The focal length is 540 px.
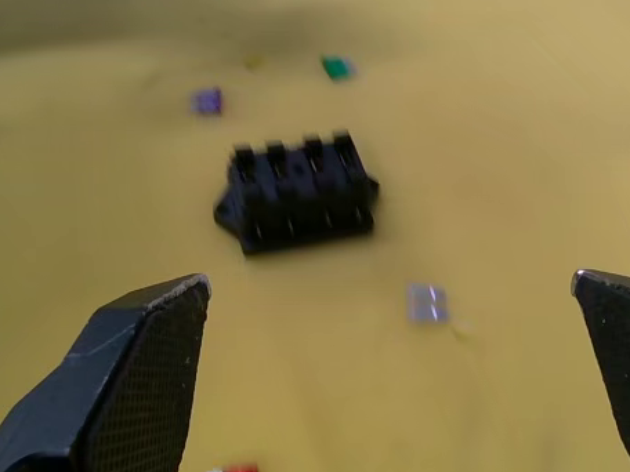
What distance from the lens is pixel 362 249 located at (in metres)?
0.250

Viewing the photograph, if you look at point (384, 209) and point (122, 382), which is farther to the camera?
point (384, 209)

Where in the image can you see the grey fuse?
(427, 302)

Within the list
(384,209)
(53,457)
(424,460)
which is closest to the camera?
(53,457)

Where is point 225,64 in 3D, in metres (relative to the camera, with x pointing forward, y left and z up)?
(0.334, 0.054, 0.105)

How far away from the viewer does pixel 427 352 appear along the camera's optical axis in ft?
0.708

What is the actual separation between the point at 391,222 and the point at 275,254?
5.7 cm

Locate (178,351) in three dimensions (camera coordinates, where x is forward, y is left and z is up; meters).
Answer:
(0.086, 0.021, -0.018)

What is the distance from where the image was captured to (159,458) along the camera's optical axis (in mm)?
76

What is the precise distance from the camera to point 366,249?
25.0 cm

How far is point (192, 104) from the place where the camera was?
0.318 metres

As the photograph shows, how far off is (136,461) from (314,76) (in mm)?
283

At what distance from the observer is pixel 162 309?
0.263 feet

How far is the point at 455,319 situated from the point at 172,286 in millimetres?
156

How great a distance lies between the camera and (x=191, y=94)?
316 millimetres

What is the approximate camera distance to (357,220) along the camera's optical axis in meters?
0.250

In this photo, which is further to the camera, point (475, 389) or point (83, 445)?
point (475, 389)

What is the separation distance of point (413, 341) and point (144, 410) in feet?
0.534
